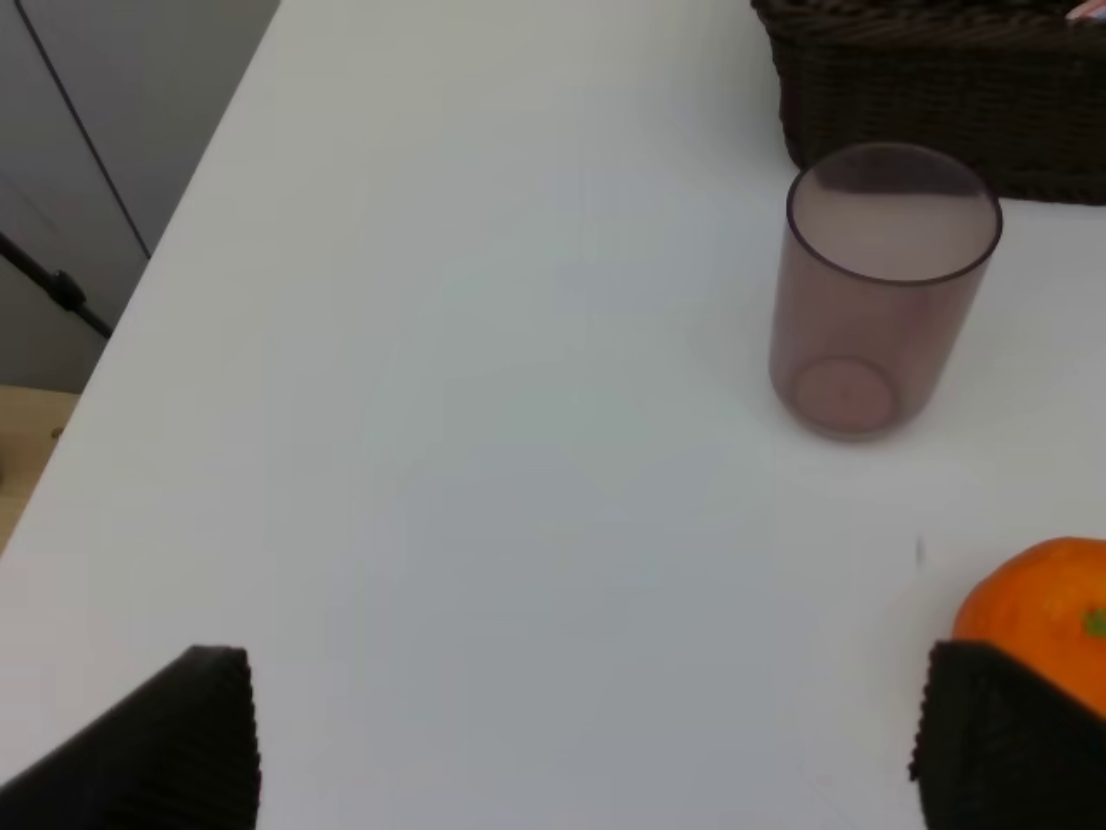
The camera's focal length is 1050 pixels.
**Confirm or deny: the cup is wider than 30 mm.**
yes

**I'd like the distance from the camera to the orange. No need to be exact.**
322 mm

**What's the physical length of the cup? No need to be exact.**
112 mm

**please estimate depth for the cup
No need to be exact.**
337 mm

